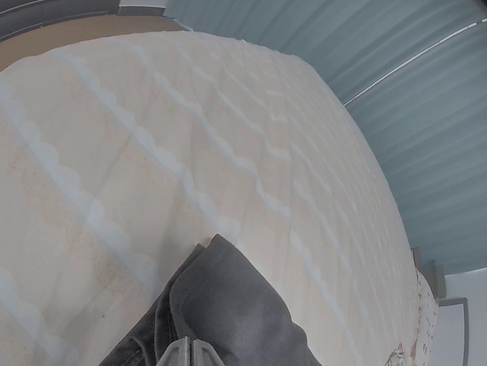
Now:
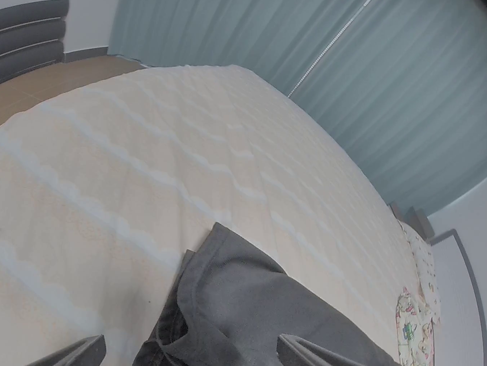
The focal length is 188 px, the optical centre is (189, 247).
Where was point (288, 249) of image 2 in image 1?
[296, 283]
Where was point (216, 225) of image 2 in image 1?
[217, 237]
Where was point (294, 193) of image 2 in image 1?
[324, 215]
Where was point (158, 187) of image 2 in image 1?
[157, 171]
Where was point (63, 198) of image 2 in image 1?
[37, 165]
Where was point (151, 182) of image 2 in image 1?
[150, 162]
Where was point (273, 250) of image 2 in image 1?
[278, 281]
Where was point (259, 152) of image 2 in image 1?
[299, 156]
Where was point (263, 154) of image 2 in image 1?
[302, 159]
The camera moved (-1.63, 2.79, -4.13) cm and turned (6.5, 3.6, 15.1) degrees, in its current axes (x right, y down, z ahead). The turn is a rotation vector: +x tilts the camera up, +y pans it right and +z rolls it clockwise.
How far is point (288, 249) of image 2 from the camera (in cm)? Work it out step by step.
In image 1: (296, 283)
Lens distortion: too large to triangulate
Depth by eye ≈ 23.5 cm
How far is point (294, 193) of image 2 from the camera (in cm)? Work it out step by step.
In image 1: (324, 215)
Lens distortion: too large to triangulate
Depth by eye ≈ 30.6 cm
